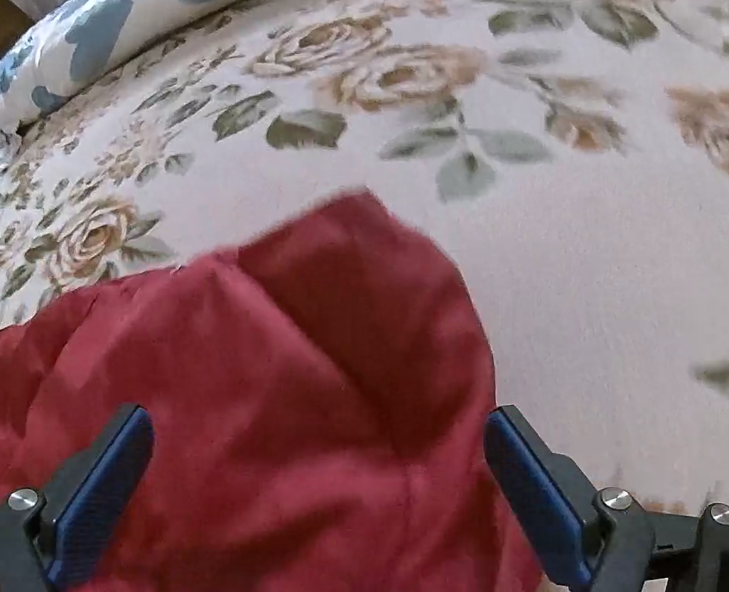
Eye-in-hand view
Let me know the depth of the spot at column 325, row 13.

48.2 centimeters

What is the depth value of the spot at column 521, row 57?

32.5 centimeters

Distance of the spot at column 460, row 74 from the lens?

33.7 centimeters

